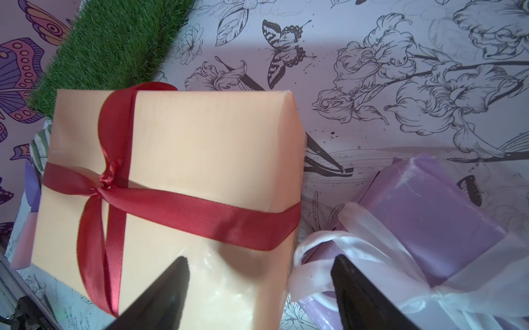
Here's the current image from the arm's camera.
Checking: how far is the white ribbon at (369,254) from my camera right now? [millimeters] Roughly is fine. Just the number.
124
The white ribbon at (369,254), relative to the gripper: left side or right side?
right
